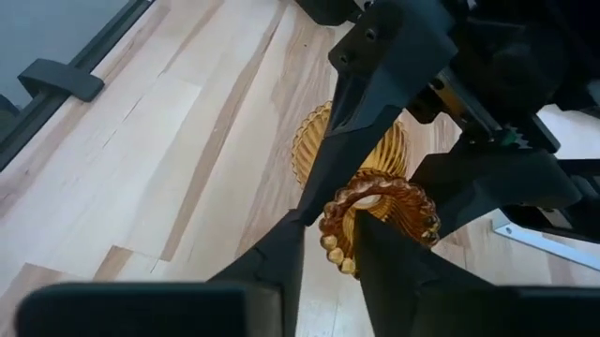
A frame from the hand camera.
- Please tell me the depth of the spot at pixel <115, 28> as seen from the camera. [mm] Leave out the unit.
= 314
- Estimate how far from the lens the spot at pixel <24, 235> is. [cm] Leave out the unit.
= 20.8
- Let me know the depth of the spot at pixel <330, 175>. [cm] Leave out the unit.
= 9.4
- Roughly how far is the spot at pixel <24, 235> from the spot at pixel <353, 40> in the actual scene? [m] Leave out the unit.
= 0.249
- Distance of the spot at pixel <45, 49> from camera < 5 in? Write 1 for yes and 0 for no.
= 0
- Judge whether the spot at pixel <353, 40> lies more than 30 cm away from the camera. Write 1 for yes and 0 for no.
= 0
